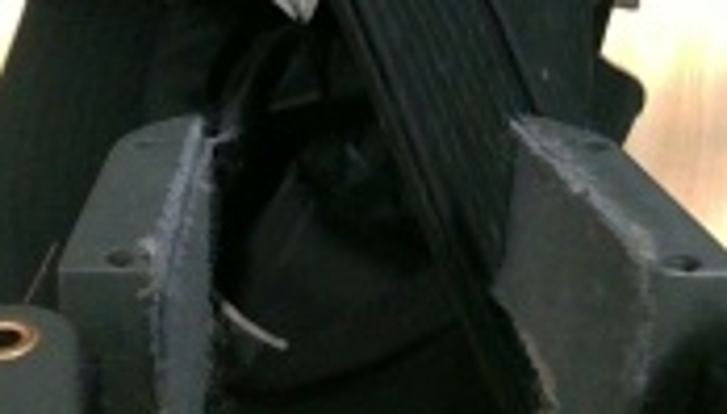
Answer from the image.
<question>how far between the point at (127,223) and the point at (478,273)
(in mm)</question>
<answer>65 millimeters</answer>
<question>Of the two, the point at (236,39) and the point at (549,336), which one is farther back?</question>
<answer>the point at (236,39)</answer>
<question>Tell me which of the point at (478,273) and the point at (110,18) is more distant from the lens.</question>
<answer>the point at (110,18)</answer>
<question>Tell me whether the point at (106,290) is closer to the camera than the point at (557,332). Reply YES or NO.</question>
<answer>YES</answer>
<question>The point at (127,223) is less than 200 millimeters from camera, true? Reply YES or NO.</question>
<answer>YES</answer>
